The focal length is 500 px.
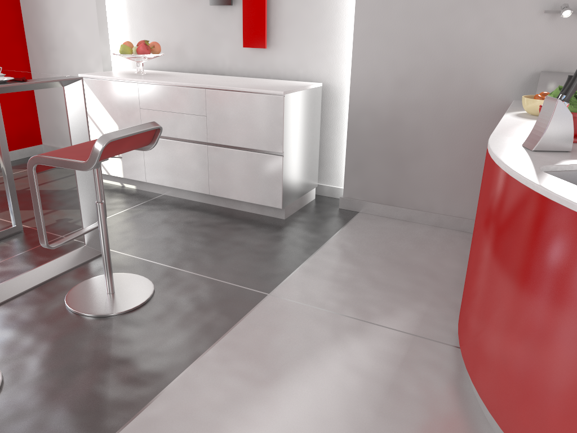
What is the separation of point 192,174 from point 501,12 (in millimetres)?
2264

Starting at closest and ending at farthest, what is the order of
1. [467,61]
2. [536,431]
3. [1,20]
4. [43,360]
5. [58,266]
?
[536,431] < [43,360] < [58,266] < [467,61] < [1,20]

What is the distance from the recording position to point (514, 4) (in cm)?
284

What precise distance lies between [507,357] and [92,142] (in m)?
1.94

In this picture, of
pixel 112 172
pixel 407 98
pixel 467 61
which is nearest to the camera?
pixel 467 61

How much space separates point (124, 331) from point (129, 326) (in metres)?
0.04

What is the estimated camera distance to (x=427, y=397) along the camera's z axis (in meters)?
1.84

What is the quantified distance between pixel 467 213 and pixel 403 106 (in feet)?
2.72

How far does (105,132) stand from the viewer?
396cm

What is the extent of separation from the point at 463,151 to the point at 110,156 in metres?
2.18

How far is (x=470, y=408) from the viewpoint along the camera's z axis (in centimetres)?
180

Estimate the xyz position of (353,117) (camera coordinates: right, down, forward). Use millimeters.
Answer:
(449, -689, 3480)

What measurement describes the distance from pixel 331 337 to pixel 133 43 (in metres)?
3.40

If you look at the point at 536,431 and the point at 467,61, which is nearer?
the point at 536,431

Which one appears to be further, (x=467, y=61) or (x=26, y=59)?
(x=26, y=59)

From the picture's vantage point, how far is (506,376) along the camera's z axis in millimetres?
1541

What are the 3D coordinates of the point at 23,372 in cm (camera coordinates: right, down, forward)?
(-102, 60, 193)

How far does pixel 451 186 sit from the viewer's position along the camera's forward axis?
3320 millimetres

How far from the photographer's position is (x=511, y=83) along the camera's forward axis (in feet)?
9.74

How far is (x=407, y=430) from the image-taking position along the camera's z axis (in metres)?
1.69

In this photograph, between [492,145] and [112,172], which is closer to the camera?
[492,145]

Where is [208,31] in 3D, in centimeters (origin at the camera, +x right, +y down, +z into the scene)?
(-64, -149, 403)

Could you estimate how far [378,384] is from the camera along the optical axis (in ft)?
6.25
